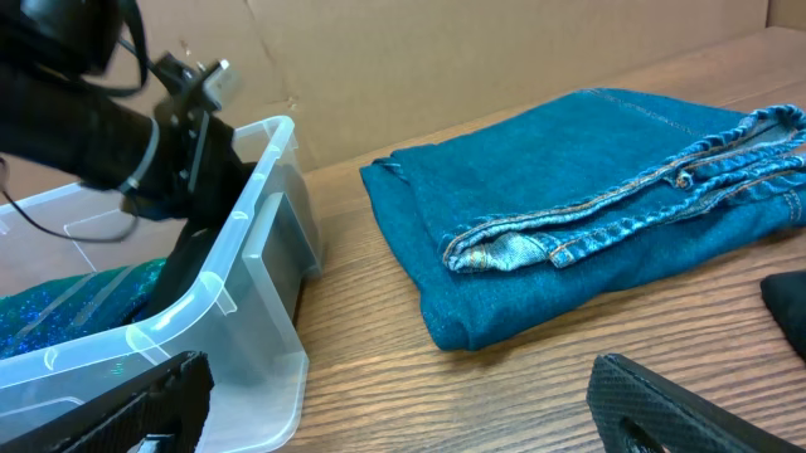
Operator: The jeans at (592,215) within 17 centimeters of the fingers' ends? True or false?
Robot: False
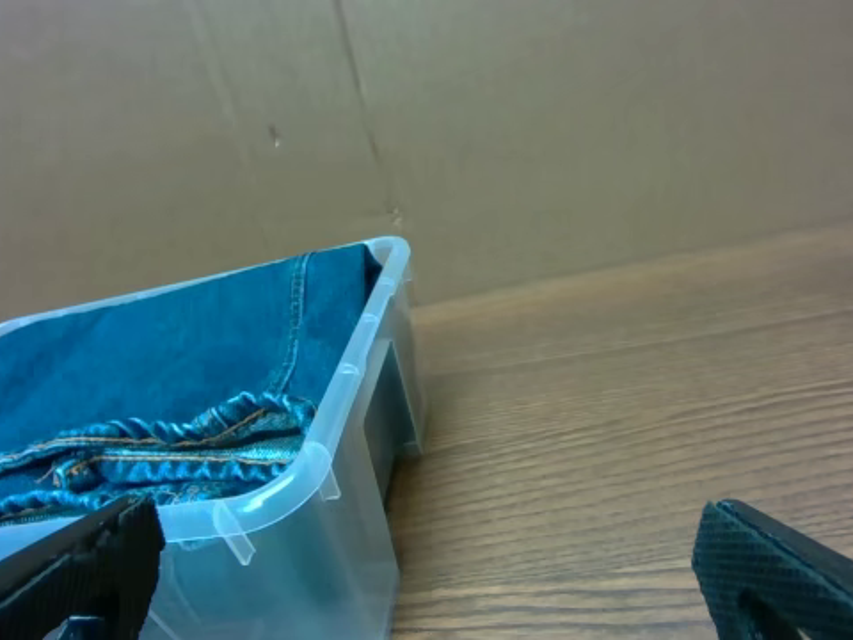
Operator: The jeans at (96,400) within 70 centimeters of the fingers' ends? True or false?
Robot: True
